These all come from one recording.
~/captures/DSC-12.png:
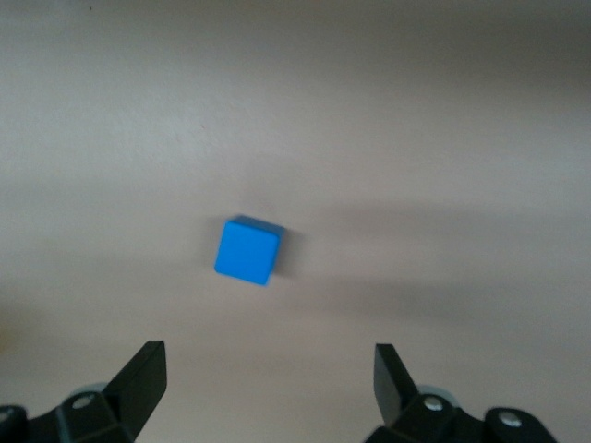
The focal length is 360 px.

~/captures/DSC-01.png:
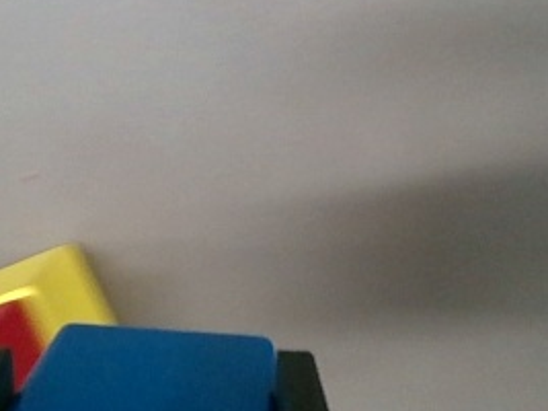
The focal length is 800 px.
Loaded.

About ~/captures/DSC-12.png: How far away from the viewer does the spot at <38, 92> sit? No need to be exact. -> 14 in
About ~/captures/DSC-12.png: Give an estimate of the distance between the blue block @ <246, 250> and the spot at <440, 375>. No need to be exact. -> 10 in
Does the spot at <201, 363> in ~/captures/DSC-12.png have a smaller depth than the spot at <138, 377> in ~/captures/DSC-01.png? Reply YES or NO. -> NO
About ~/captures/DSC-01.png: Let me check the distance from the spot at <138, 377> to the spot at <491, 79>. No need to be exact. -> 8 in
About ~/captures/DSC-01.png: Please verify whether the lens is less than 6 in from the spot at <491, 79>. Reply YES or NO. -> NO
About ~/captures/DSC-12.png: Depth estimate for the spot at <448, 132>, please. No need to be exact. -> 13 in
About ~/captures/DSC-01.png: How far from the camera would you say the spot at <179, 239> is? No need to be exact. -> 14 in
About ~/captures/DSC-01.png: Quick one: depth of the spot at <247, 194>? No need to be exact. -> 13 in
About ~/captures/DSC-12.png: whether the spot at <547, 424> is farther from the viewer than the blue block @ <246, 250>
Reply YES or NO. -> YES
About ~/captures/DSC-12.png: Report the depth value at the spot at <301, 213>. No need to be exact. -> 14 in
